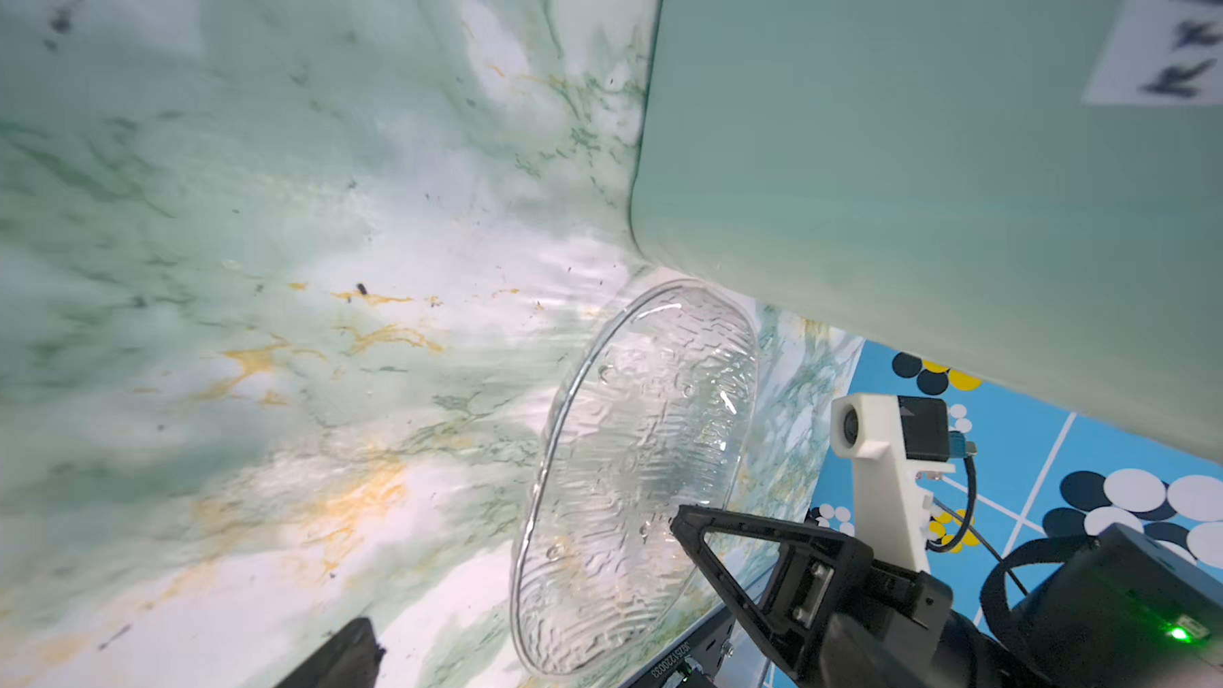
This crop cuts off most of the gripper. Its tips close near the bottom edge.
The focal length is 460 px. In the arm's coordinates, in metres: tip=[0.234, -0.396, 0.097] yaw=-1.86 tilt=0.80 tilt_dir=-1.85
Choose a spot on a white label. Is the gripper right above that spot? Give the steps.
White label: at (1134, 63)
Going straight down, the gripper lands at: (407, 467)
Gap right in the picture ≈ 0.089 m
Gap up in the picture ≈ 0.100 m
Picture right, in the arm's axes = (cos(yaw), sin(yaw)) = (cos(-1.86), sin(-1.86)) = (-0.285, -0.958)
Picture up, in the arm's axes = (-sin(yaw), cos(yaw)) = (0.958, -0.285)
Move = gap right × picture right + gap up × picture up = 0.089 × (-0.285, -0.958) + 0.100 × (0.958, -0.285) = (0.070, -0.114) m
Goal = tip + move = (0.234, -0.396) + (0.070, -0.114) = (0.304, -0.510) m
Distance to move = √(0.070² + (-0.114)²) = 0.134 m
Lined up (within 0.02 m)? 0.134 ≥ 0.02, so no
